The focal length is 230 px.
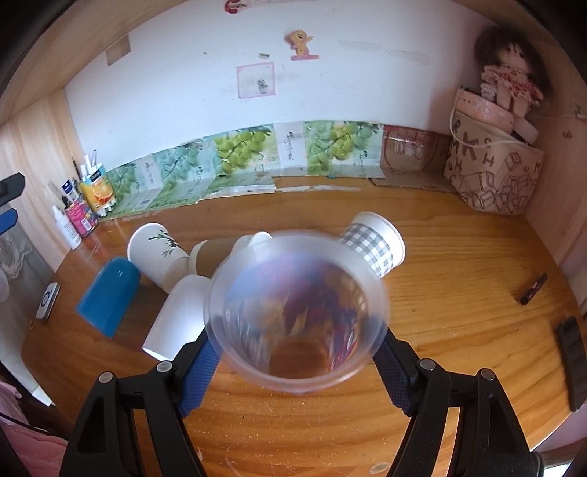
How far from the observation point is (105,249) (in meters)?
0.349

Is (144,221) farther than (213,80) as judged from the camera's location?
Yes

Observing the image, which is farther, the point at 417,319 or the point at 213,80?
the point at 213,80

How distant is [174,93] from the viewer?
1.051ft

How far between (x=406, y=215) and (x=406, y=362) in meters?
0.304

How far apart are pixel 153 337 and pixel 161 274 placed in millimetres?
86

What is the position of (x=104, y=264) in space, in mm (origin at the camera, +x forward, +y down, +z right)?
(317, 10, -369)

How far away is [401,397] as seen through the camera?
6.5 centimetres

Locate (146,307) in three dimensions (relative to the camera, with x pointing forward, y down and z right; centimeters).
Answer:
(24.6, 6.4, -19.9)

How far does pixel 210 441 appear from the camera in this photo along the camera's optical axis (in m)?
0.141

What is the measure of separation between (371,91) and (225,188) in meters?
0.337

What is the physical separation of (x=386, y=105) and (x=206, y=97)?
352mm

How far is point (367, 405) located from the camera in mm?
158

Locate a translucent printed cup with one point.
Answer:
(296,312)

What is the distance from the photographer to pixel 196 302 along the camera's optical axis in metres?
0.189

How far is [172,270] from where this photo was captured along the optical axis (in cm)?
22.9

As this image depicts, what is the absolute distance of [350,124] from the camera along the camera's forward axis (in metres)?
0.371

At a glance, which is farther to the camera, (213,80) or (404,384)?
(213,80)

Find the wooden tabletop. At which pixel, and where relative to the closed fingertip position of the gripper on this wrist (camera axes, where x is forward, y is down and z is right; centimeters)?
[459,279], offset (10.4, -1.1, 20.4)
